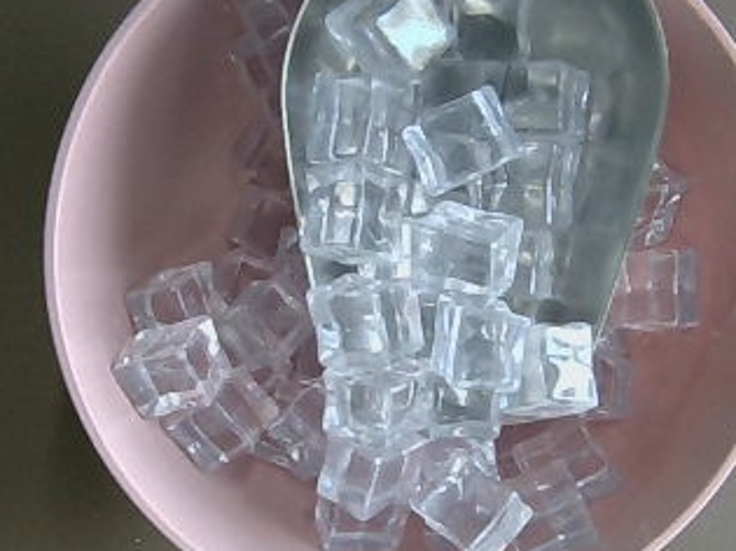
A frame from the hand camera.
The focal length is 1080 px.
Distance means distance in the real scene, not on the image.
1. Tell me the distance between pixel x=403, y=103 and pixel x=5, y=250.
15.7 cm
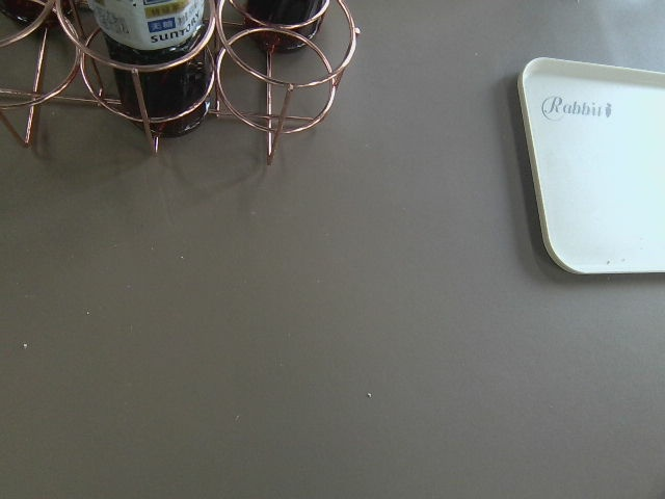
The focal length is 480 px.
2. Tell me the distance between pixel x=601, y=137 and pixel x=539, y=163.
8.4 cm
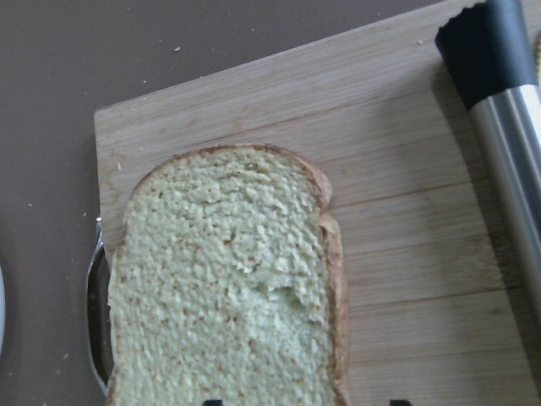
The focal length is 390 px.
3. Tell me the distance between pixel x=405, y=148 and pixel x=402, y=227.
3.5 cm
